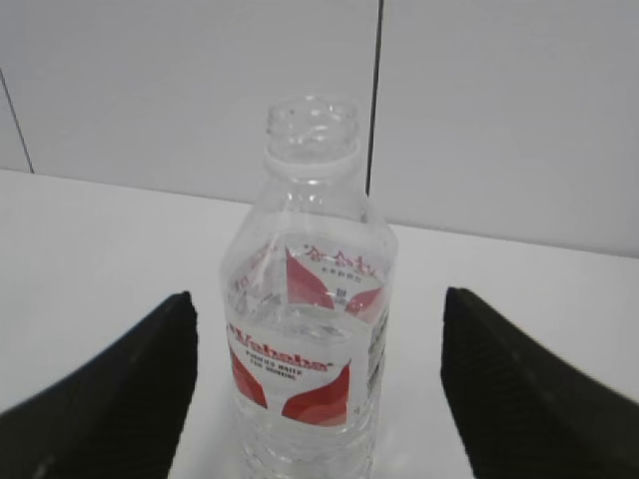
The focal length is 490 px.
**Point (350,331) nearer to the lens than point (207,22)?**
Yes

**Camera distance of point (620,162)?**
Approx. 0.41 meters

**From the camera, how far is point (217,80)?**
Approx. 0.46 meters

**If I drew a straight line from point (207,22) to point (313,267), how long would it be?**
Approx. 0.34 meters

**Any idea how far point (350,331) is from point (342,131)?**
Approx. 0.31 meters

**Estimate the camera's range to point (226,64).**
Approx. 0.45 meters

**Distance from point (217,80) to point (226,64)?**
Approx. 0.02 meters

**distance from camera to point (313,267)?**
Approx. 0.16 meters

